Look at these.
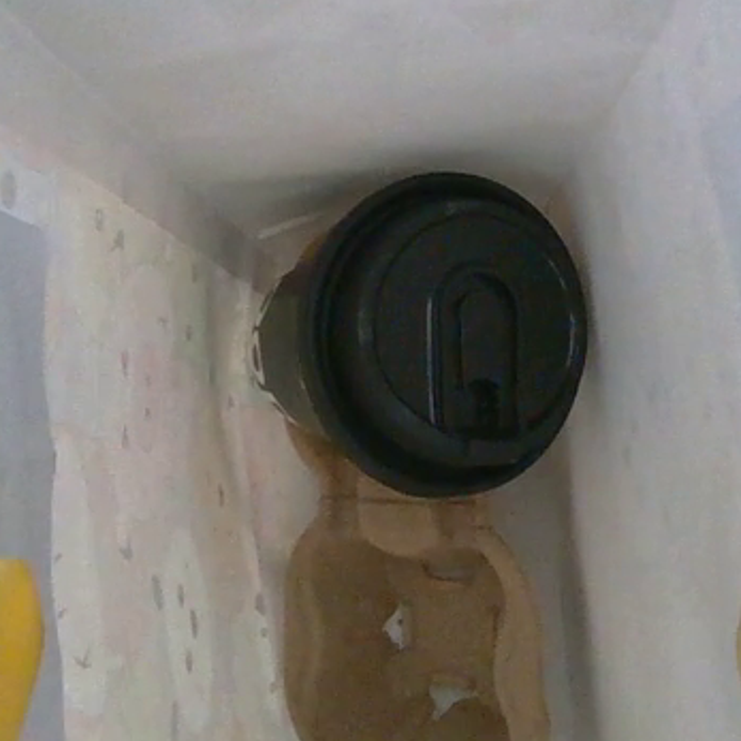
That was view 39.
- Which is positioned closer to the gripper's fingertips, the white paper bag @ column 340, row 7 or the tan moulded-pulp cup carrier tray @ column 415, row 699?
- the white paper bag
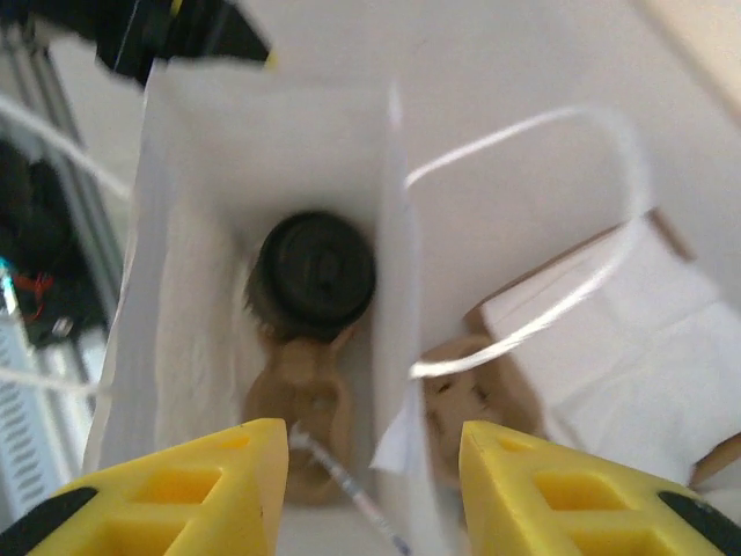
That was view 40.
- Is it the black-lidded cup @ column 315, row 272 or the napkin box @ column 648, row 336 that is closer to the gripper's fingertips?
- the black-lidded cup
